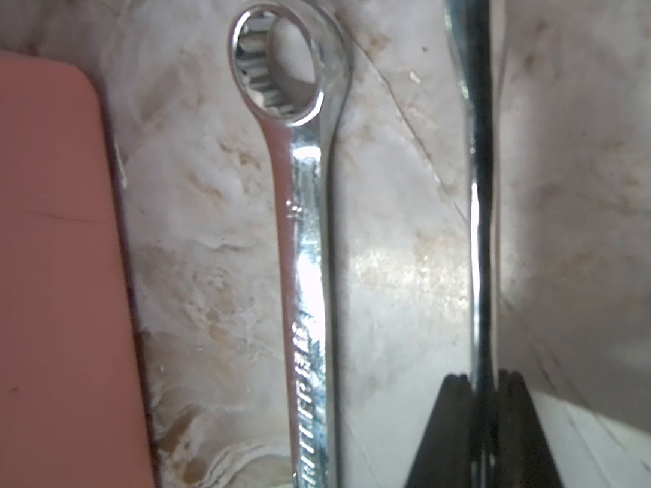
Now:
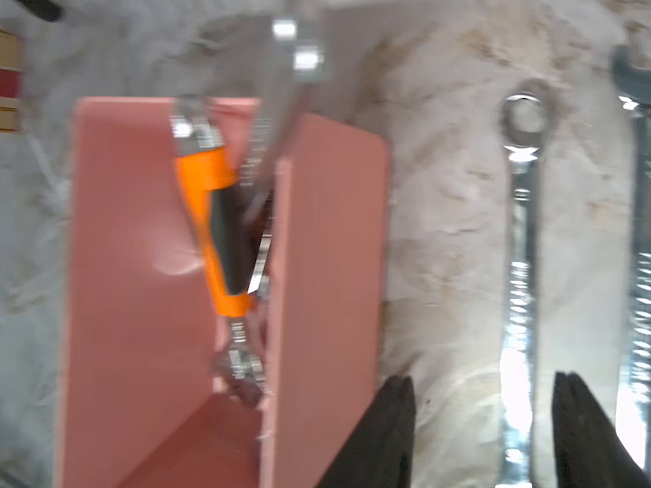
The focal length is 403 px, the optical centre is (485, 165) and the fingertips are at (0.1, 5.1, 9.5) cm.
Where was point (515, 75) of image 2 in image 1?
out of view
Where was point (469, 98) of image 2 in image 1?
[206, 2]
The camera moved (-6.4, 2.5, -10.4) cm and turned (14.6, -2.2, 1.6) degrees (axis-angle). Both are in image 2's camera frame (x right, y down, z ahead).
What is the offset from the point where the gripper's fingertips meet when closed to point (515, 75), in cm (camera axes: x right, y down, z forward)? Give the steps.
In image 1: out of view, so can't triangulate
Estimated depth ≈ 21.5 cm
Right of the camera ≈ 1.6 cm
Down from the camera ≈ -4.5 cm
Offset = (right, down, depth) - fingertips = (1.6, -4.5, 21.5) - (0.1, 5.1, 9.5) = (1.5, -9.6, 12.0) cm
Between the fingers? no
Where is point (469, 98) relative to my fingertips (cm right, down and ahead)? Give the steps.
In image 1: (206, 2)
Lens distortion: small
Corrected for the turn = (206, 2) rotated by (-14.6, 2.2, -1.6) degrees = (242, 122)
Disparity in x = 242 - 469 = -227 px
Pixels from centre = 242 - 485 = -243 px
Depth = (focal length × move right - pixels from centre × move ahead) / disparity = (403 × (-6.4) - (-243) × (-10.4)) / (-227) = (-2579.2 - 2527.2) / (-227) = -5106.4 / (-227) = 22.5 cm
Right of the camera ≈ -0.8 cm
Down from the camera ≈ -3.5 cm
Offset = (right, down, depth) - fingertips = (-0.8, -3.5, 22.5) - (0.1, 5.1, 9.5) = (-0.9, -8.6, 13.0) cm
Between the fingers? no
